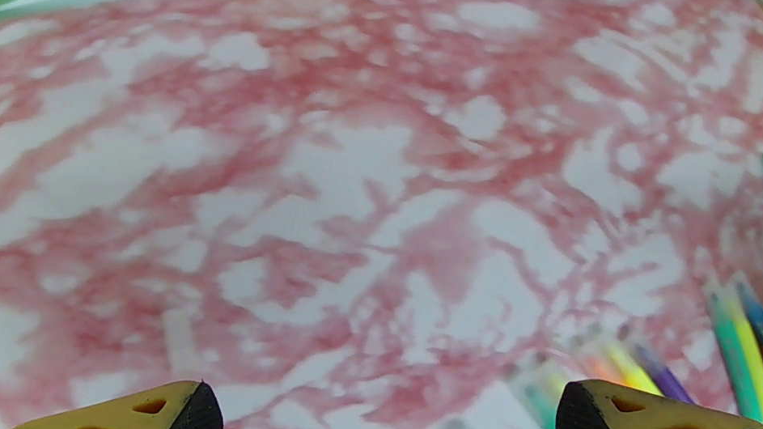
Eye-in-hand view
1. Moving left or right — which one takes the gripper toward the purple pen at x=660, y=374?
Right
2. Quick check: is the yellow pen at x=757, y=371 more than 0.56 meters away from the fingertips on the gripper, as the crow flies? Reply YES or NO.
NO
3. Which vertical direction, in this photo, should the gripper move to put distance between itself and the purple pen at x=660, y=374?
Up
